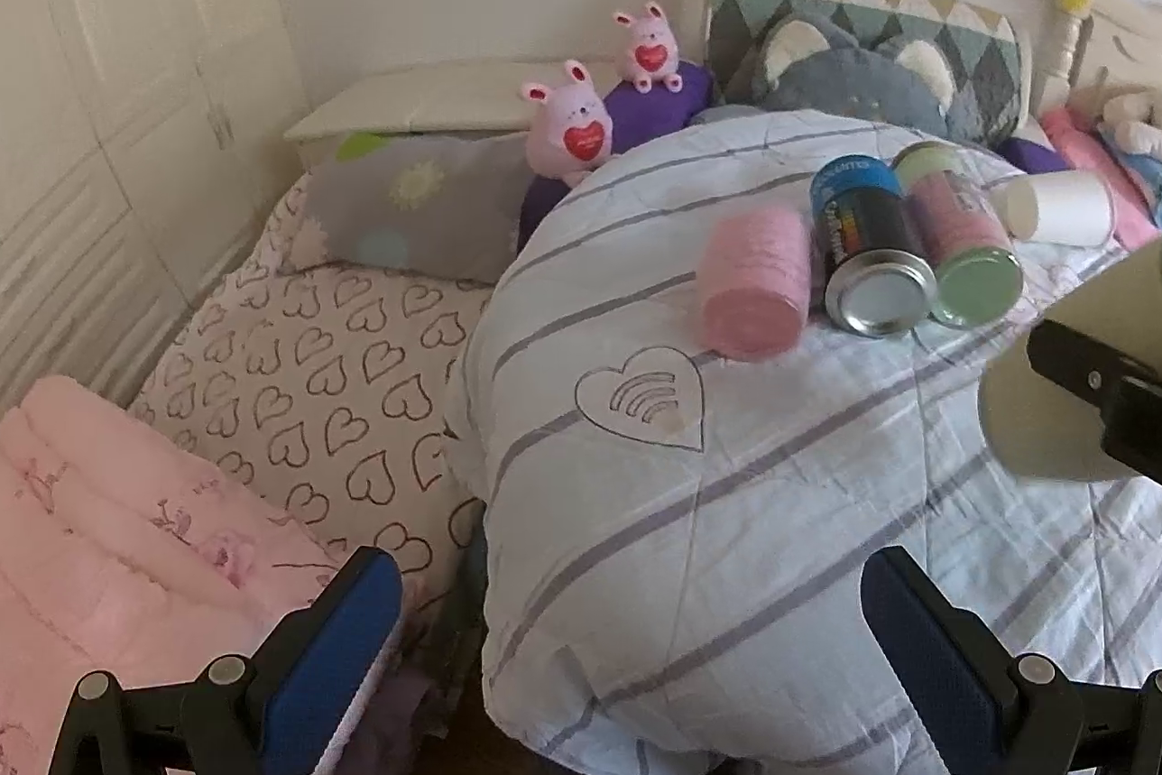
**Check whether the pink can at pixel <752, 280> measures more than 8.5cm from side to side. Answer yes or no.**
No

**Measure the white paper cup at pixel <1053, 207> to the pink can at pixel <752, 280>, straight line. I need it in cm. Just the number.**
29.5

